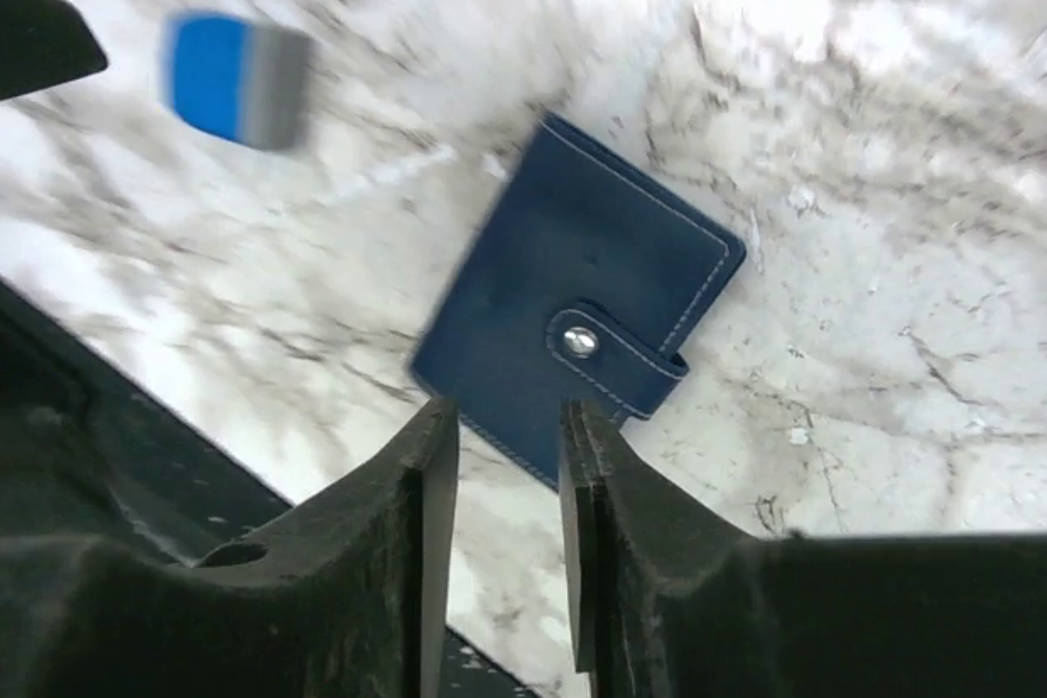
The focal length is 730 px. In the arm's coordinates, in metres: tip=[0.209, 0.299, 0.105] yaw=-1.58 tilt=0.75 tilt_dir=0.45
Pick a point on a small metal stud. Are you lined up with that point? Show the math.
Small metal stud: pixel (581, 342)
Going straight down, the gripper lands at: (620, 329)
Offset right in the image ≈ -0.011 m
Offset up in the image ≈ -0.004 m
Image right, in the arm's axes = (cos(yaw), sin(yaw)) = (cos(-1.58), sin(-1.58)) = (-0.009, -1.000)
Image up, in the arm's axes = (-sin(yaw), cos(yaw)) = (1.000, -0.009)
Move = offset right × image right + offset up × image up = -0.011 × (-0.009, -1.000) + (-0.004) × (1.000, -0.009) = (-0.004, 0.011) m
New position = tip + move = (0.209, 0.299) + (-0.004, 0.011) = (0.205, 0.310) m
Distance to move = √((-0.004)² + 0.011²) = 0.012 m
Lined up (within 0.02 m)? 0.012 < 0.02, so yes
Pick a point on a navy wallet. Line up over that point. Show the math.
Navy wallet: pixel (600, 266)
Going straight down, the gripper lands at: (620, 329)
Offset right in the image ≈ -0.007 m
Offset up in the image ≈ 0.019 m
Image right, in the arm's axes = (cos(yaw), sin(yaw)) = (cos(-1.58), sin(-1.58)) = (-0.009, -1.000)
Image up, in the arm's axes = (-sin(yaw), cos(yaw)) = (1.000, -0.009)
Move = offset right × image right + offset up × image up = -0.007 × (-0.009, -1.000) + 0.019 × (1.000, -0.009) = (0.019, 0.007) m
New position = tip + move = (0.209, 0.299) + (0.019, 0.007) = (0.228, 0.306) m
Distance to move = √(0.019² + 0.007²) = 0.02025 m
Lined up already (within 0.02 m)? 0.02025 ≥ 0.02, so no
